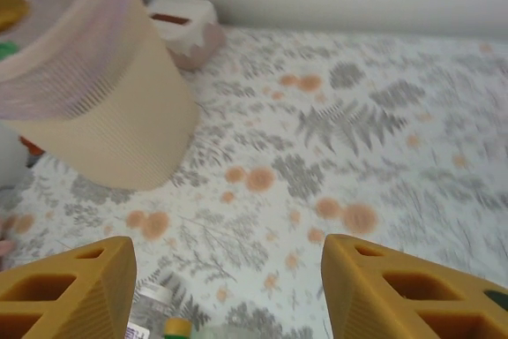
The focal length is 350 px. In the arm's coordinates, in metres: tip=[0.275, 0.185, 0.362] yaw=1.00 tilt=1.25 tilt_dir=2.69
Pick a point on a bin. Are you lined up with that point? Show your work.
Bin: at (102, 93)
Spot straight below the gripper: below the picture
Gap right in the picture ≈ -0.203 m
Gap up in the picture ≈ 0.281 m
Picture right, in the arm's axes = (cos(yaw), sin(yaw)) = (cos(1.00), sin(1.00)) = (0.540, 0.841)
Picture up, in the arm's axes = (-sin(yaw), cos(yaw)) = (-0.841, 0.540)
Move = gap right × picture right + gap up × picture up = -0.203 × (0.540, 0.841) + 0.281 × (-0.841, 0.540) = (-0.346, -0.019) m
New position = tip + move = (0.275, 0.185) + (-0.346, -0.019) = (-0.071, 0.166) m
Distance to move = √((-0.346)² + (-0.019)²) = 0.347 m
Lined up (within 0.02 m)? 0.347 ≥ 0.02, so no
